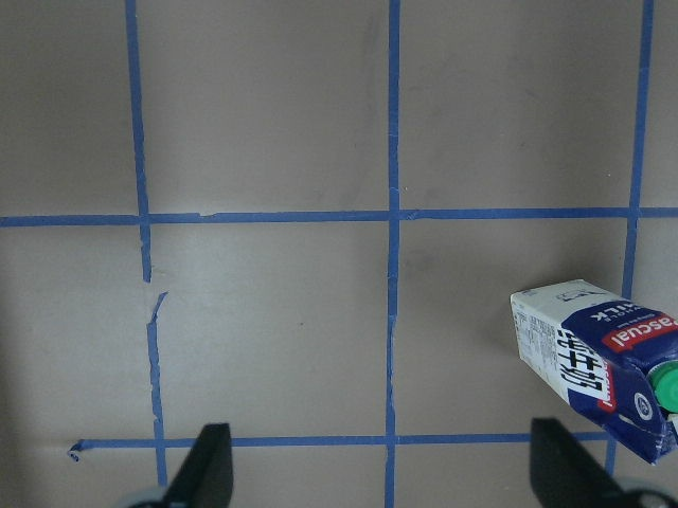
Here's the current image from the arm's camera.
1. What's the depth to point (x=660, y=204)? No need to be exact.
49 cm
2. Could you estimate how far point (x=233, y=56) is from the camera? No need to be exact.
46 cm
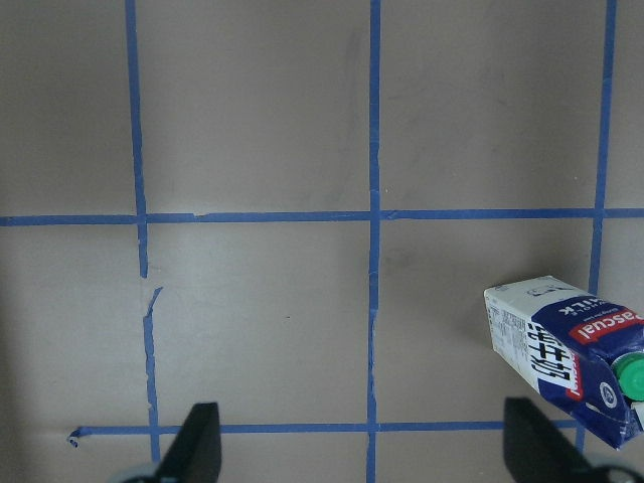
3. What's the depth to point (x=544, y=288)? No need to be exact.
45 cm
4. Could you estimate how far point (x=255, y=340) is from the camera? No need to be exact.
51 cm
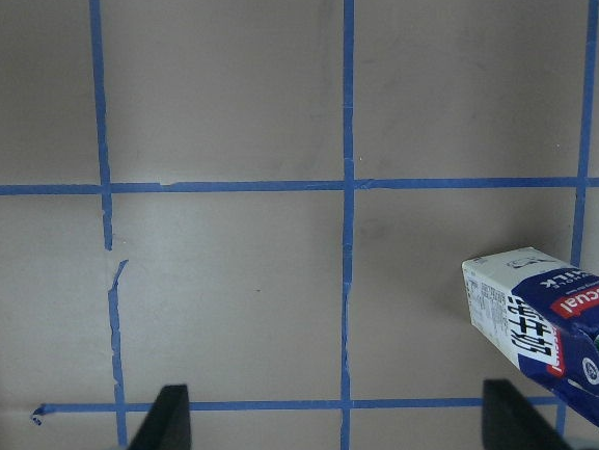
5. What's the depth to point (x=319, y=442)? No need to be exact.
54 cm
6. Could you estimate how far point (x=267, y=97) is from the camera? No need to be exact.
47 cm
